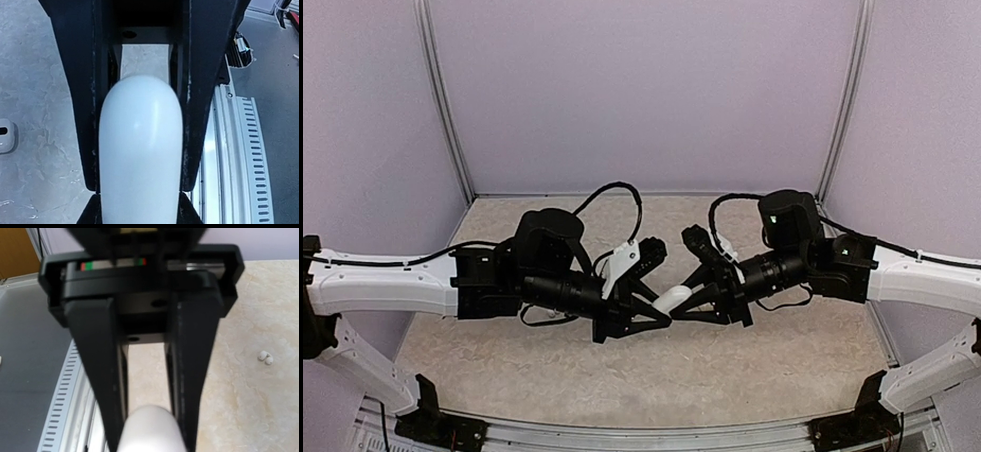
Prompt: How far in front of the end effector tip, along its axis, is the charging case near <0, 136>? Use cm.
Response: Roughly 18.7 cm ahead of the tips.

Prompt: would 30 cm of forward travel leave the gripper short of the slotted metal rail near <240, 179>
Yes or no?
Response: No

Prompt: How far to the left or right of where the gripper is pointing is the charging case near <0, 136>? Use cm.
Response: 19.1 cm left or so.

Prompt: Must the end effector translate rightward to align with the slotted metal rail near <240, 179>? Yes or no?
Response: Yes

